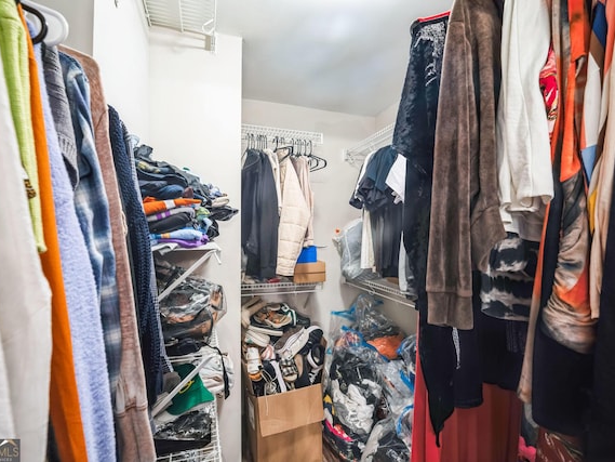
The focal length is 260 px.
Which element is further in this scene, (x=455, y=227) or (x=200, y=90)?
(x=200, y=90)

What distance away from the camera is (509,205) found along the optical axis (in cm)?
49

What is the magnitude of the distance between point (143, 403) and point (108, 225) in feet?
0.98

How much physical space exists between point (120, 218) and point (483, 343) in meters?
0.91

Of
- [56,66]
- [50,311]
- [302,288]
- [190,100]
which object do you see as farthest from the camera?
[302,288]

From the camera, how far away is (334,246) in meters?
2.07

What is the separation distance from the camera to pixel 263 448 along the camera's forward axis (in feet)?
4.61

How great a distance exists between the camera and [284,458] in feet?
4.79

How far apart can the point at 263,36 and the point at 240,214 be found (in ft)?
3.00

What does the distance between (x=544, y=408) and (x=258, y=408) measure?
131cm

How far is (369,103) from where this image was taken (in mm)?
2005

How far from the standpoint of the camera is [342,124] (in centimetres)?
214

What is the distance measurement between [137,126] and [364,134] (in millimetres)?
1716

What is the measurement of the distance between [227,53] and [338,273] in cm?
161

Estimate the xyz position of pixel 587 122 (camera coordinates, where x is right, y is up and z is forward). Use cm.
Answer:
(45, 18, 45)

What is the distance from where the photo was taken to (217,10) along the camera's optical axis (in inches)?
46.1

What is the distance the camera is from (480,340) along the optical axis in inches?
28.4

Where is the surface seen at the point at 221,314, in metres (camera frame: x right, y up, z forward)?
(-0.33, -0.32, 1.00)

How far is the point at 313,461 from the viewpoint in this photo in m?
1.51

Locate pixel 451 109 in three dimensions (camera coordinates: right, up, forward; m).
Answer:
(0.29, 0.24, 0.54)

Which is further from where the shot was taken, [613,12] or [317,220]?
[317,220]

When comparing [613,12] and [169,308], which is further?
[169,308]

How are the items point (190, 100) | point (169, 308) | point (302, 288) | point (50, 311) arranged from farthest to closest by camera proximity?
point (302, 288) > point (190, 100) > point (169, 308) > point (50, 311)
